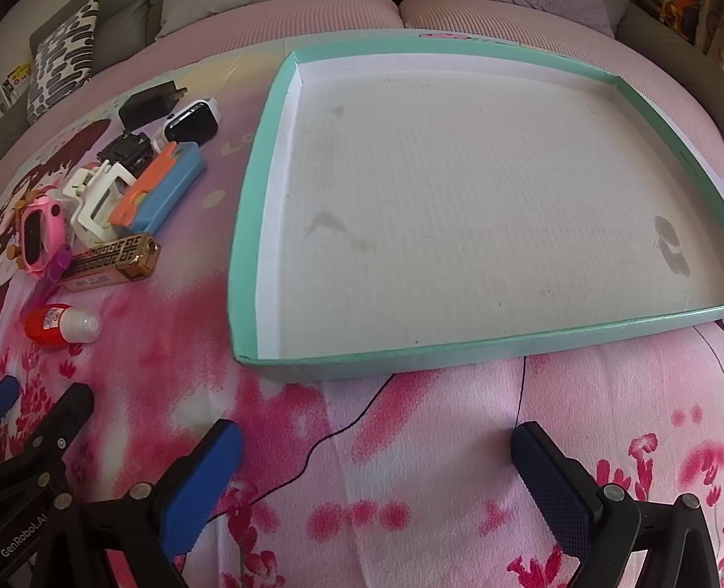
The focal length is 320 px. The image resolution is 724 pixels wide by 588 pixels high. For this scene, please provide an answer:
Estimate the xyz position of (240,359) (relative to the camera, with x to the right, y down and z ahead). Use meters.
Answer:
(-0.034, 0.018, 0.085)

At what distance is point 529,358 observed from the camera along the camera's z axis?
0.108 m

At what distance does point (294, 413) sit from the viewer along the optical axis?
105 millimetres

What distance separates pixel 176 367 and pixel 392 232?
10.7 centimetres

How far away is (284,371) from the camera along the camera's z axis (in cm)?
9.2

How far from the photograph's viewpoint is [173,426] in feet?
0.338

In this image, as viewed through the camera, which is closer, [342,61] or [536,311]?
[536,311]

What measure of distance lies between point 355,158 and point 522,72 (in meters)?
0.184

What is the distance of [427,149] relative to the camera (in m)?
0.160

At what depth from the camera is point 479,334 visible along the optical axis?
11.3 centimetres

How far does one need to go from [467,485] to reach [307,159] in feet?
0.552

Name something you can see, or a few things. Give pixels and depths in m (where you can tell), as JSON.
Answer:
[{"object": "teal tray", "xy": [258, 189], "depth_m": 0.126}, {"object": "dark thread", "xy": [352, 424]}]

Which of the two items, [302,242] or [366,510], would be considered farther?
[302,242]

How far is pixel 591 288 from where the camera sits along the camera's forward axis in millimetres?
117

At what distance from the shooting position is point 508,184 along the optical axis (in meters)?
0.145

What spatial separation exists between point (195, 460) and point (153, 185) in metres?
0.154

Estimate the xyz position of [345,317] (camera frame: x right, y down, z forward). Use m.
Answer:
(-0.006, 0.009, 0.121)

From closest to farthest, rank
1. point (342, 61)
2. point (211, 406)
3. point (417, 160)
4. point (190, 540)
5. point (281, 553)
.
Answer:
point (190, 540), point (281, 553), point (211, 406), point (417, 160), point (342, 61)
